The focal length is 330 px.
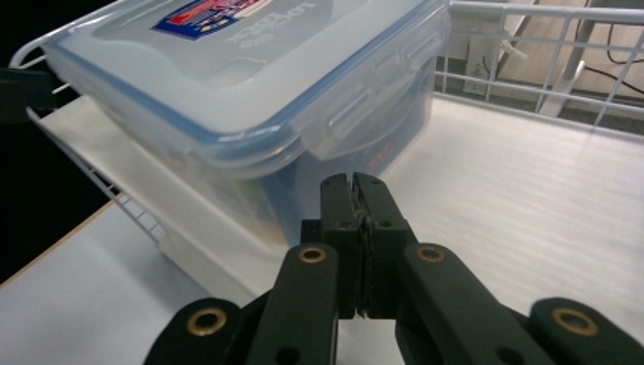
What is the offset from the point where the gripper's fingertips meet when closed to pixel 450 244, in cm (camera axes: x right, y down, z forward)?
(12.6, 5.8, 23.2)

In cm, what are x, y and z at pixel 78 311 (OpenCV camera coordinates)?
(-28.4, 15.1, 38.3)

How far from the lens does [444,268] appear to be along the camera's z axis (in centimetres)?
6.5

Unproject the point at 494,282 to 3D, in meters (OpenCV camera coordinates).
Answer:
(0.163, 0.094, 0.310)

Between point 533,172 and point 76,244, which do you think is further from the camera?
point 76,244

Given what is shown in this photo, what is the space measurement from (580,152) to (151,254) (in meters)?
0.545

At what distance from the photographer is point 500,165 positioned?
1.323 ft

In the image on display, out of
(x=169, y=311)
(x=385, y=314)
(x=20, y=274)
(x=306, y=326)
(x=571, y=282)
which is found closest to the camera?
(x=306, y=326)

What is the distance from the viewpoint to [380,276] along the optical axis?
80 millimetres

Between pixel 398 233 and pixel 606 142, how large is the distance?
468 millimetres

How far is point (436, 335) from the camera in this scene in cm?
5.4

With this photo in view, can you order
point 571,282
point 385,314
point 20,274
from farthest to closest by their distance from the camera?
point 20,274 → point 571,282 → point 385,314

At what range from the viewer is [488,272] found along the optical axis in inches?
12.48

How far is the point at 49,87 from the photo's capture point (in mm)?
218

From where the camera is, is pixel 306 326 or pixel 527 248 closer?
pixel 306 326

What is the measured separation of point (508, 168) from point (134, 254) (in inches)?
18.89

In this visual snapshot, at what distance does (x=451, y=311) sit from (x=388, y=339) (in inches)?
10.18

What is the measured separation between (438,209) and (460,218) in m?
0.026

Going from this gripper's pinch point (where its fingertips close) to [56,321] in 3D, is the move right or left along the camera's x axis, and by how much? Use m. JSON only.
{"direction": "left", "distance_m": 0.315}

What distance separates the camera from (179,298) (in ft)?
1.197

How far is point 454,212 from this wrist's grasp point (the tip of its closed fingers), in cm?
29.5

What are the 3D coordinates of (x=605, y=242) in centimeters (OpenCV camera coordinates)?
(28.0, 6.0, 32.4)

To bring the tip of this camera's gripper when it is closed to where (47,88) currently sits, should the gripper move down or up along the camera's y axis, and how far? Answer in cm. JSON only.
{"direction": "up", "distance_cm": 6.8}

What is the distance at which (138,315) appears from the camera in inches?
14.25

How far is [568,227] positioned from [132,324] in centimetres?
47.3

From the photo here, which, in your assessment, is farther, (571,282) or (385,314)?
(571,282)

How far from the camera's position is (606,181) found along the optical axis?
36.8 centimetres
